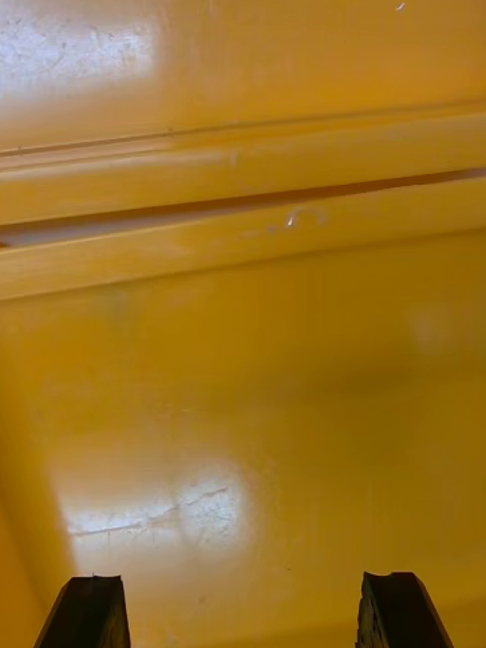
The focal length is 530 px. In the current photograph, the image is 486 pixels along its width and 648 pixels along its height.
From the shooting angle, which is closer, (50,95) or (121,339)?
(50,95)

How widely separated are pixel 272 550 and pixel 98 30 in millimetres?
245

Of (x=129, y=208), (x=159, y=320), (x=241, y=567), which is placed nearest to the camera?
(x=129, y=208)

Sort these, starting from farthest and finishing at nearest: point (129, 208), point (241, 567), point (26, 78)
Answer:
point (241, 567) > point (26, 78) > point (129, 208)

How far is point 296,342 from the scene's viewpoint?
9.17 inches

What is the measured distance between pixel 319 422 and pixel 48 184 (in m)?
0.159

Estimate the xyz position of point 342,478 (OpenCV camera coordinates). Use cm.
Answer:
(4.9, 7.7, 25.7)

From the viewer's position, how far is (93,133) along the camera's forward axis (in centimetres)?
20.1

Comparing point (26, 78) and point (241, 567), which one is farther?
point (241, 567)

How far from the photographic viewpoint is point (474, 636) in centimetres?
29.9

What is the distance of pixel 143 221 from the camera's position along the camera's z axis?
0.152 meters

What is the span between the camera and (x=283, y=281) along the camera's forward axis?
0.735 ft

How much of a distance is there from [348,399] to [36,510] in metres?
0.159

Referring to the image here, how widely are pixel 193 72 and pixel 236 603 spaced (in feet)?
0.844

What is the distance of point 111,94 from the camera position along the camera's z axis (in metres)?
0.197

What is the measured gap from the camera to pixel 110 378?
232 millimetres

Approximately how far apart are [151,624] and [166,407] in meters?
0.132

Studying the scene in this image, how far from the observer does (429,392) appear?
246 mm

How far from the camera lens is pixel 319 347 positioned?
23.4cm

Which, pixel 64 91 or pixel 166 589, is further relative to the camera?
pixel 166 589

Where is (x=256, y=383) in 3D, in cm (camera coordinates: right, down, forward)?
(0.6, 2.7, 23.8)

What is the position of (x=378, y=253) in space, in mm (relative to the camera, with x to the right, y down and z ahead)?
(57, -30, 223)
